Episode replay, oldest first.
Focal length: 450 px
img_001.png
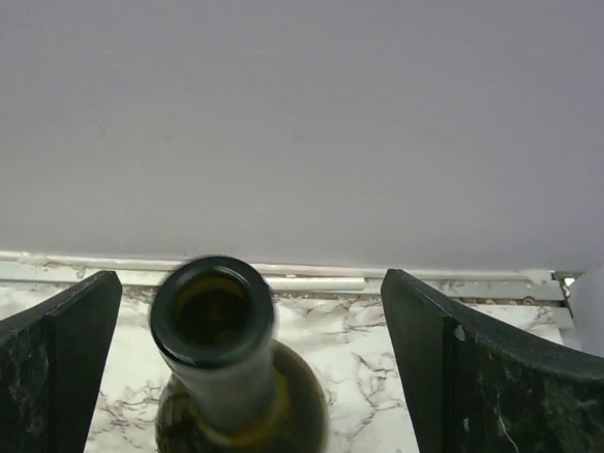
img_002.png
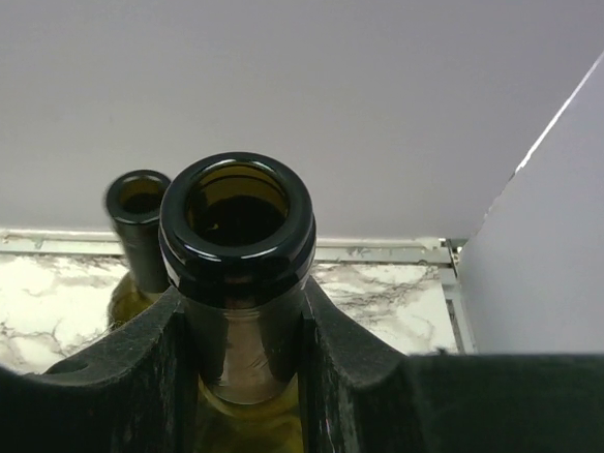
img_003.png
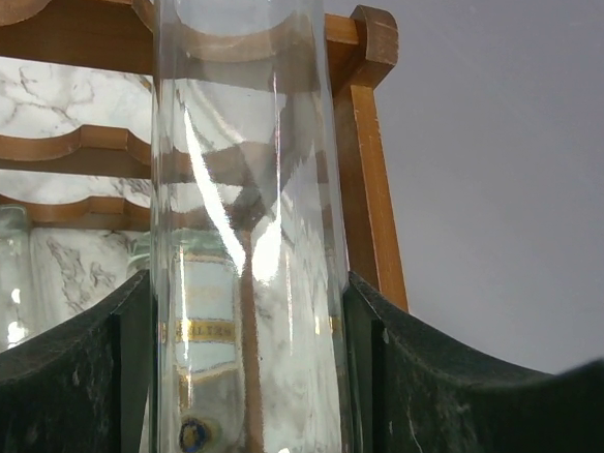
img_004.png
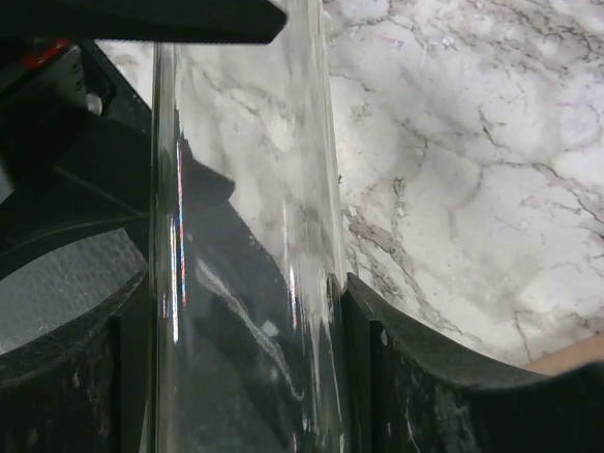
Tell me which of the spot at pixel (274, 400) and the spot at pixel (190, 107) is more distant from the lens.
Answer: the spot at pixel (190, 107)
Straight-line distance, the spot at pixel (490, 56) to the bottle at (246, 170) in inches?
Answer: 9.4 in
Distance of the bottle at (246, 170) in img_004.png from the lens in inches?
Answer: 4.8 in
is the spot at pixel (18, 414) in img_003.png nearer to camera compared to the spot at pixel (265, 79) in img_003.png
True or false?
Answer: true
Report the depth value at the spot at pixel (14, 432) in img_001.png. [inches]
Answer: 3.3 in
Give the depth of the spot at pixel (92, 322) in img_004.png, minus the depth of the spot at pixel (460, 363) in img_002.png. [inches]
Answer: 2.3 in
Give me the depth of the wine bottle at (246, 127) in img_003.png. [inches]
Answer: 5.4 in
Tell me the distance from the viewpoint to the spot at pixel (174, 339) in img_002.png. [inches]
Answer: 3.8 in
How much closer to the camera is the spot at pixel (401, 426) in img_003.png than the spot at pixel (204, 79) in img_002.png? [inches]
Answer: 10.7 in
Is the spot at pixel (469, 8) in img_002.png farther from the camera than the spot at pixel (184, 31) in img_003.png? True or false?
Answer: true
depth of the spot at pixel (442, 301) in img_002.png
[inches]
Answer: 19.6 in
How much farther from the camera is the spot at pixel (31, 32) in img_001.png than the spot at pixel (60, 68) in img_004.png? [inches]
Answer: 2.7 in
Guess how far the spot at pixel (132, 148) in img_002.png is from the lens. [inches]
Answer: 15.9 in
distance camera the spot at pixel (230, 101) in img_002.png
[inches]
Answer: 14.4 in
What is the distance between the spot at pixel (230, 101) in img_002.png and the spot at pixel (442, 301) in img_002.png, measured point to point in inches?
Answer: 12.2 in
